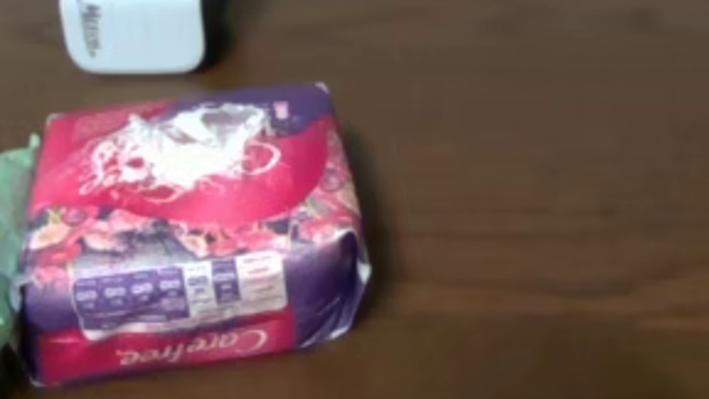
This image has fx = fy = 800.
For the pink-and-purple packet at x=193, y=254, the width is 120 mm.
